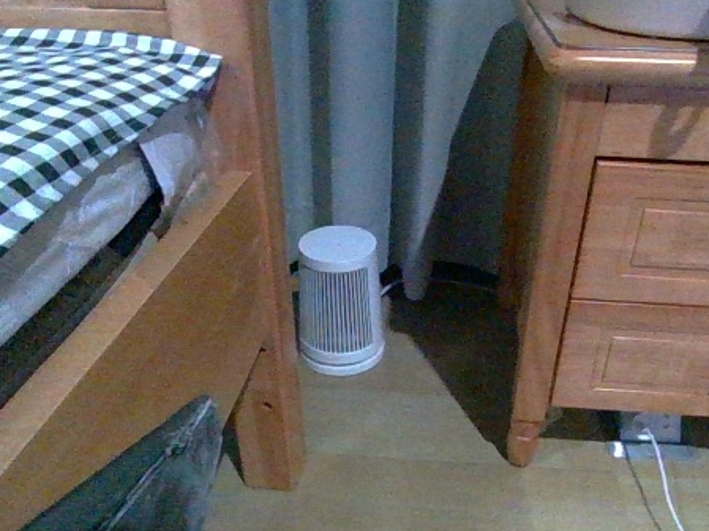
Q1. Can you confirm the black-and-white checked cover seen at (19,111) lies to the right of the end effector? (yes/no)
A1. no

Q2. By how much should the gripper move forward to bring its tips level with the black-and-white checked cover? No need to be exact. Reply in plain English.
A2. Depth-wise, along the approach, the black-and-white checked cover lies in front of the fingers by 25 centimetres.

